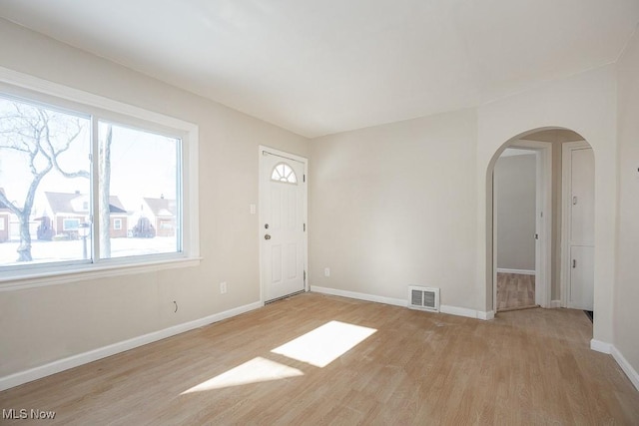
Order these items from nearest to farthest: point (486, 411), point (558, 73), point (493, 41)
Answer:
point (486, 411)
point (493, 41)
point (558, 73)

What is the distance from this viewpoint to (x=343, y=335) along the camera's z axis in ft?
10.0

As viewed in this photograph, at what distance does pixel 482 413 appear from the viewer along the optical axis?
185 centimetres

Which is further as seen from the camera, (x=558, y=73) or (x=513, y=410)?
(x=558, y=73)

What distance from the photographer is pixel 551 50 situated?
243 cm

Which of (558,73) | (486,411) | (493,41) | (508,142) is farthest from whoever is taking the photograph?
(508,142)

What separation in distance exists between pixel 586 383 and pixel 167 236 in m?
3.83

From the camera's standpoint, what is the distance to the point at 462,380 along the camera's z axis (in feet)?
7.27

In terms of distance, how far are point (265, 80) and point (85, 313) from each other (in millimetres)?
2617

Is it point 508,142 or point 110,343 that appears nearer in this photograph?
point 110,343

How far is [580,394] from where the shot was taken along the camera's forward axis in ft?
6.65

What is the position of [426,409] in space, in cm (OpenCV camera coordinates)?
(68, 125, 189)

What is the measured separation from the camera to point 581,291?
3834 millimetres

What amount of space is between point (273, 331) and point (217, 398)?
117 cm

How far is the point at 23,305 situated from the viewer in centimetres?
216

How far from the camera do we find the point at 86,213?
2.57 metres

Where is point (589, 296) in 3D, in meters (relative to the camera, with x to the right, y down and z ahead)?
(3.43, 1.06, 3.78)

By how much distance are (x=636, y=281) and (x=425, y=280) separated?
6.55 ft

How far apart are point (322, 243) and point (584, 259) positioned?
11.5 feet

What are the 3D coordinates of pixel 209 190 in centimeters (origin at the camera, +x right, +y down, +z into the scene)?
(-127, -27, 344)

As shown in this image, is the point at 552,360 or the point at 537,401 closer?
the point at 537,401

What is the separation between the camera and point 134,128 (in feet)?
9.45

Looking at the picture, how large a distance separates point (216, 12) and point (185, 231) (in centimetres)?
216
